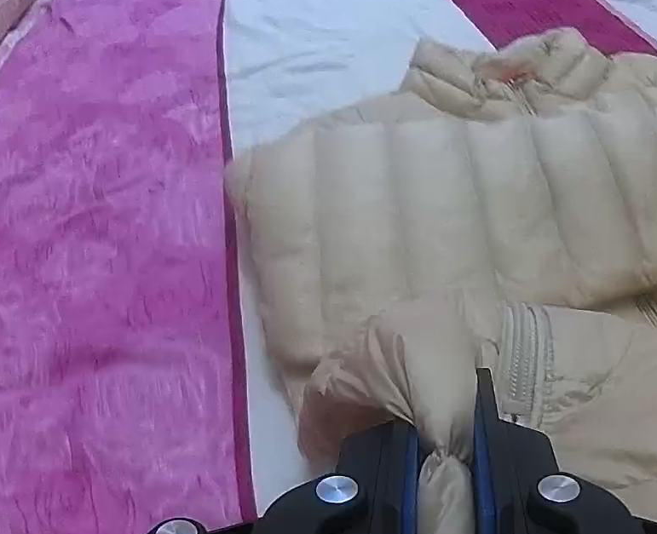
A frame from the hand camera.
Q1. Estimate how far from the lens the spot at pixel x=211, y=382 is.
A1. Maybe 31.4 cm.

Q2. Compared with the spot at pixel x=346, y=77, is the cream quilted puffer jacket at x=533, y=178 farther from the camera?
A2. no

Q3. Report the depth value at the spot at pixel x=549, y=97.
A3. 41.2 cm, roughly.

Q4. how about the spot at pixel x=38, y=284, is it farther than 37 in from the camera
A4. no

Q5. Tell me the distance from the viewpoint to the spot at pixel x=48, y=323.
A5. About 37.8 cm.

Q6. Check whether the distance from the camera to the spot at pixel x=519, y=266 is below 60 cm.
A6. yes

